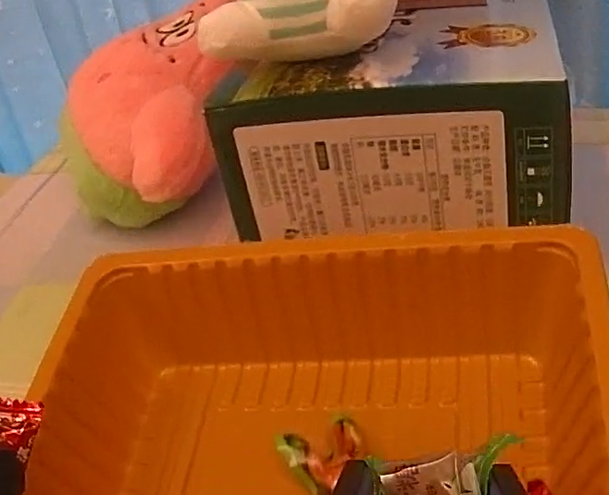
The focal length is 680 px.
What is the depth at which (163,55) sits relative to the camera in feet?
1.633

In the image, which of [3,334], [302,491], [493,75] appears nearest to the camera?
[302,491]

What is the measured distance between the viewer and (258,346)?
0.373 metres

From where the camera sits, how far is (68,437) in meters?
0.317

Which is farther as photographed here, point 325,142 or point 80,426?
point 325,142

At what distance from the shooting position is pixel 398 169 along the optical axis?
0.377 meters

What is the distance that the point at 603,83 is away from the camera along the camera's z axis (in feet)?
1.911

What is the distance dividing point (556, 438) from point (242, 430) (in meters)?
0.156

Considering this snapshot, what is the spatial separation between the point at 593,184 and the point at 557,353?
0.205 meters

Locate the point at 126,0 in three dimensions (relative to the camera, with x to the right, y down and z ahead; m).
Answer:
(-0.247, -0.331, 0.872)

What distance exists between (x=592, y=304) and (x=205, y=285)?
194 mm

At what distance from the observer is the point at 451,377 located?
0.341 metres

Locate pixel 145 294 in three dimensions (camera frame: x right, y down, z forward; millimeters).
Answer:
(-87, 24, 372)

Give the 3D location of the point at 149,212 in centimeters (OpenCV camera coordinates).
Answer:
(-11.6, -2.7, 50.9)

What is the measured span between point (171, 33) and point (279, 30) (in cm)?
17.4

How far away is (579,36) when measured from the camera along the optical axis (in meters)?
0.555

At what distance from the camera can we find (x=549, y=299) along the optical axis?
313mm

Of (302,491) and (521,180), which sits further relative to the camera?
(521,180)

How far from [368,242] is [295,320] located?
5.9 cm

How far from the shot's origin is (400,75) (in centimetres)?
35.8

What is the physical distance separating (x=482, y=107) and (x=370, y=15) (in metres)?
0.075

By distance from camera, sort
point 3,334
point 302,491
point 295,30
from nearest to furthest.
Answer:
point 302,491
point 295,30
point 3,334
